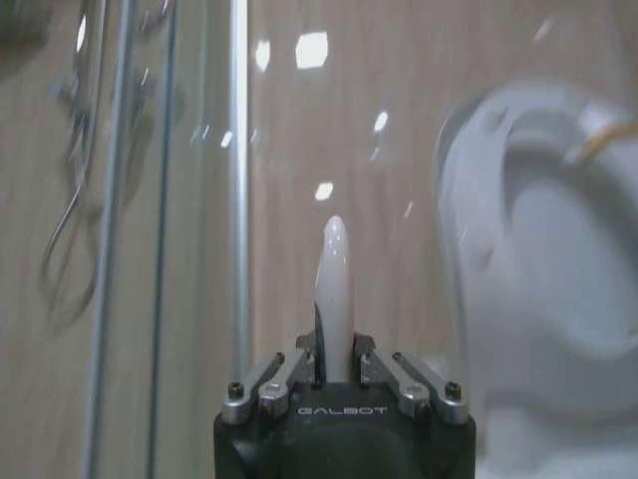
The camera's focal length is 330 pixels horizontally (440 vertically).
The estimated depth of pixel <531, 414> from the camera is forty-five centimetres.
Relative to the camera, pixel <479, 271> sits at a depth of forty-five centimetres.
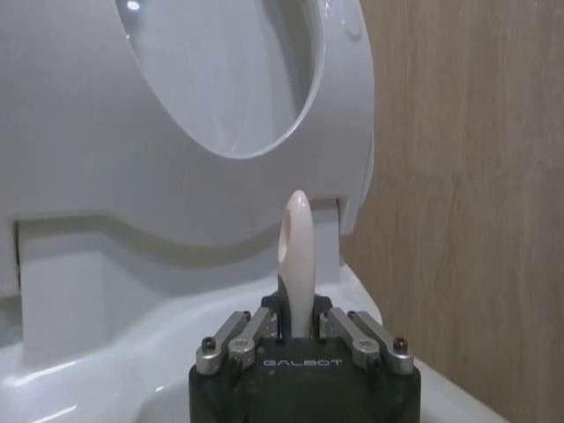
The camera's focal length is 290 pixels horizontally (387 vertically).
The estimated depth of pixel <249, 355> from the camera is twelve centimetres.
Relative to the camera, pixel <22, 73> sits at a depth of eighteen centimetres.
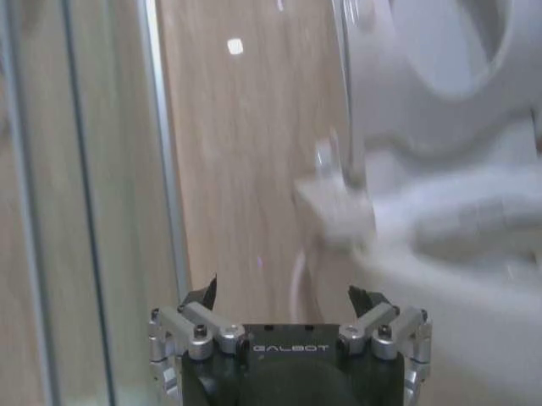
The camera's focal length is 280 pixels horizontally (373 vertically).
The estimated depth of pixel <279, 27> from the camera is eighty-two centimetres.
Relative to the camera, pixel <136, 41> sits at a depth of seventy-five centimetres.
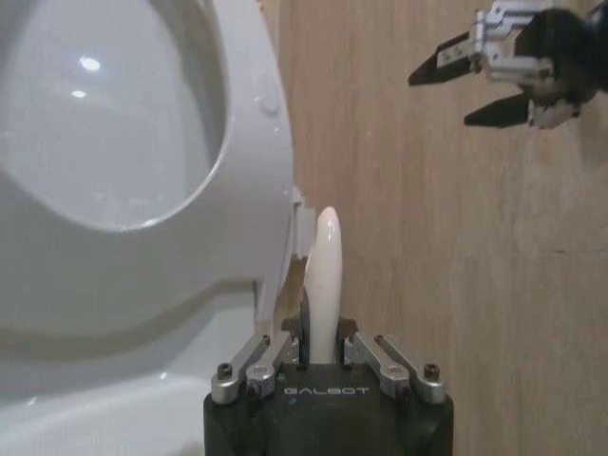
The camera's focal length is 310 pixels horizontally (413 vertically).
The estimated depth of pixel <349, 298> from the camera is sixty-four centimetres.
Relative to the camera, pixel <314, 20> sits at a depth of seventy-five centimetres.
